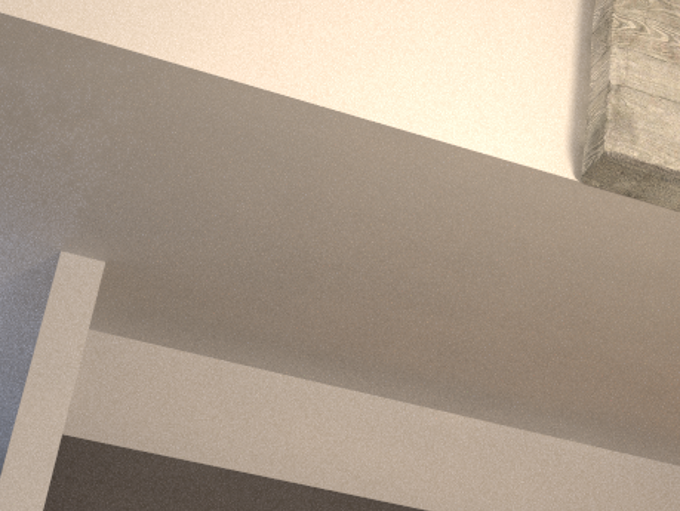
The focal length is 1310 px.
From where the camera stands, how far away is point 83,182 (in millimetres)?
3698

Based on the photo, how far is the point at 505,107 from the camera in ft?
10.8

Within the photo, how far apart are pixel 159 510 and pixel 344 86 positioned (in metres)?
1.70

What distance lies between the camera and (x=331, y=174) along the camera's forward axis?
11.3ft

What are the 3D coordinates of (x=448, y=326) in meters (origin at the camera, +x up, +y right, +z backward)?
(-0.23, 0.35, -4.24)

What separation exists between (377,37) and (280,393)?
6.31 ft

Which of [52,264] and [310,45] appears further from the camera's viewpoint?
[52,264]

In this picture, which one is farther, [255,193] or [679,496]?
[679,496]

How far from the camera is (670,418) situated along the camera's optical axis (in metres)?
4.71

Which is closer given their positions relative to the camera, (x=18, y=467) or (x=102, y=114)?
(x=102, y=114)

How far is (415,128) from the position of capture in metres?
3.19

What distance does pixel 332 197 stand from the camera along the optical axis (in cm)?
355

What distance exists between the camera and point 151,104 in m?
3.25

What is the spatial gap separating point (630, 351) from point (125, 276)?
164cm

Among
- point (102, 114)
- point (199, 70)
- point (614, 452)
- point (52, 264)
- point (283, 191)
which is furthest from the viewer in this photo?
point (614, 452)

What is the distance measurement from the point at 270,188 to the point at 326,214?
184 mm

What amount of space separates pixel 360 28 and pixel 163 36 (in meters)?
0.49

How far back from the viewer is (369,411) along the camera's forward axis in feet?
16.1

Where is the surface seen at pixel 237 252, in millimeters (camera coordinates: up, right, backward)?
(9, -303, -3961)

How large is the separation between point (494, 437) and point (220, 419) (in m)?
1.06

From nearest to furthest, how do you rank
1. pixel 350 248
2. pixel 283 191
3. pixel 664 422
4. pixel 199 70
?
1. pixel 199 70
2. pixel 283 191
3. pixel 350 248
4. pixel 664 422

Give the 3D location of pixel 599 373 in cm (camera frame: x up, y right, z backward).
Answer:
(-41, 88, -442)

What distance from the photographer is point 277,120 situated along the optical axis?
3.23 metres
